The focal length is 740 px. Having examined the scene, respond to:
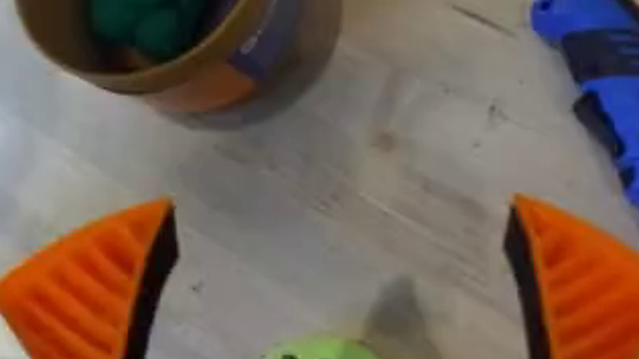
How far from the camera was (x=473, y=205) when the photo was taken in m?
0.39

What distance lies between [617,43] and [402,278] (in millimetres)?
156

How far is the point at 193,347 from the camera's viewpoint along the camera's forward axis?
1.357ft

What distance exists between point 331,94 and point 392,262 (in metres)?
0.10

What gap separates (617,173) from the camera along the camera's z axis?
368mm

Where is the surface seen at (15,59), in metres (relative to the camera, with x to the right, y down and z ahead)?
(-0.201, -0.079, 0.488)

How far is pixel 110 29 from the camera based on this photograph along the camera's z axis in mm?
410

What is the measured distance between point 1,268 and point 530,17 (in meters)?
0.35

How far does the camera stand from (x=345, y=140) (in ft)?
1.35

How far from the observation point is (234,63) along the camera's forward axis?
0.37 meters

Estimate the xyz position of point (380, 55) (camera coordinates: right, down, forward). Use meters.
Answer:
(0.034, -0.070, 0.416)

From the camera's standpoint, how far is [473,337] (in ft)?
1.22

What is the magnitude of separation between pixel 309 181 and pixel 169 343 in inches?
4.76

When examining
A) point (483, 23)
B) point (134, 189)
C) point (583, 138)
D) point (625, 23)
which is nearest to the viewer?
point (625, 23)

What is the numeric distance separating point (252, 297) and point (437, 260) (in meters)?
0.10

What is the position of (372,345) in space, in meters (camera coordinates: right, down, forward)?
(0.027, 0.086, 0.386)

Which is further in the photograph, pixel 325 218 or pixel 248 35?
pixel 325 218

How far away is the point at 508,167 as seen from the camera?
384 millimetres

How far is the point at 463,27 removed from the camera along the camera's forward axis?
405 millimetres

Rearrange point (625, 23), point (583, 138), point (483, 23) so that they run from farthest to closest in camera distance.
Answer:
point (483, 23) → point (583, 138) → point (625, 23)

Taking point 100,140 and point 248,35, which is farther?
point 100,140

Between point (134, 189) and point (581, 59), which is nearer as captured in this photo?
point (581, 59)

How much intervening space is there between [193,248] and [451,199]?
14.8 centimetres
